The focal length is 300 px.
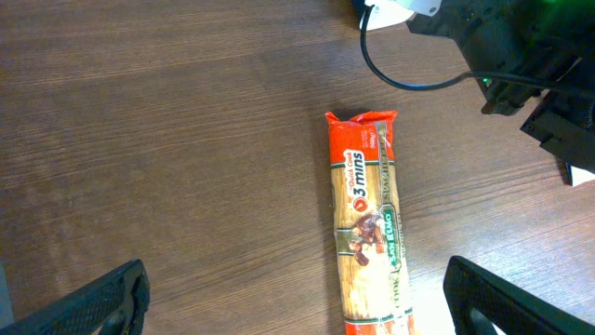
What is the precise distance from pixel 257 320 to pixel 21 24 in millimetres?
440

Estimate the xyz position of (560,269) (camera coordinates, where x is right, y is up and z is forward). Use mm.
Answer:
(383, -148, 438)

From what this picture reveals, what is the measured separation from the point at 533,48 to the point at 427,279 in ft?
0.982

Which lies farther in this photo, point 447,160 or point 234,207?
point 447,160

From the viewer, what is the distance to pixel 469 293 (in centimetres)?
8.3

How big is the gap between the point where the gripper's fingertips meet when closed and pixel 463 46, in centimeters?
25.7

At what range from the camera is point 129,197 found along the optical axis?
343 millimetres

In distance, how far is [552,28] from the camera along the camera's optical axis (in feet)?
0.604

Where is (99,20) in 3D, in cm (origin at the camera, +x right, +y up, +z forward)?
(-24.4, 18.1, 36.6)

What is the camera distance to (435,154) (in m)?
0.427

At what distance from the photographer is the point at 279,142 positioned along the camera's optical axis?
38.6 centimetres

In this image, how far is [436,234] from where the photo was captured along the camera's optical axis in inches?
16.09

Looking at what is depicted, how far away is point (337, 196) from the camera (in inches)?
14.33

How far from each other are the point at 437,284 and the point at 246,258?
253 mm

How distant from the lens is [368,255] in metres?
0.349

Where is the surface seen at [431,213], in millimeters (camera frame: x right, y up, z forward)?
(182, -62, 412)

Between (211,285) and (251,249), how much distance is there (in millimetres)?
59

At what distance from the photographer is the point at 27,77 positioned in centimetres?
34.1

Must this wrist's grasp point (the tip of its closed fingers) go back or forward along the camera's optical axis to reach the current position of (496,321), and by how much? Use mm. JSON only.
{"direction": "back", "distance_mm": 23}

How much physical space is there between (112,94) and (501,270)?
56.1cm

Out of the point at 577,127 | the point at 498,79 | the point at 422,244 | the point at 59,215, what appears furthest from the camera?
the point at 422,244

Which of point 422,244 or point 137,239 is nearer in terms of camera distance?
point 137,239

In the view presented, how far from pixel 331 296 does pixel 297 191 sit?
13.5 centimetres

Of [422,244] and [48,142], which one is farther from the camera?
[422,244]

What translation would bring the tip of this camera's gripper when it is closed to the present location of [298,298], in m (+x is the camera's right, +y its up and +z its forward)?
(0.001, -0.122, 0.267)

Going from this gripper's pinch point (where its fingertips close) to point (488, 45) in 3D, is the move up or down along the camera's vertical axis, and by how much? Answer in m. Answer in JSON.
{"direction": "up", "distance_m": 0.129}

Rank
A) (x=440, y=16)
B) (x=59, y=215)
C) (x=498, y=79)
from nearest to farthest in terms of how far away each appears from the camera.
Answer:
(x=498, y=79) < (x=440, y=16) < (x=59, y=215)
